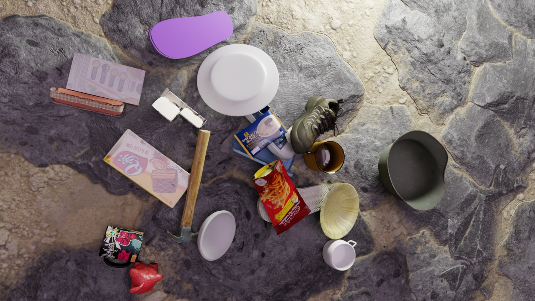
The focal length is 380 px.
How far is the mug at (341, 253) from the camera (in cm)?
125.5
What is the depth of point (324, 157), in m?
1.17
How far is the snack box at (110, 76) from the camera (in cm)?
106.0
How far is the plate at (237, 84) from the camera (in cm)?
112.8
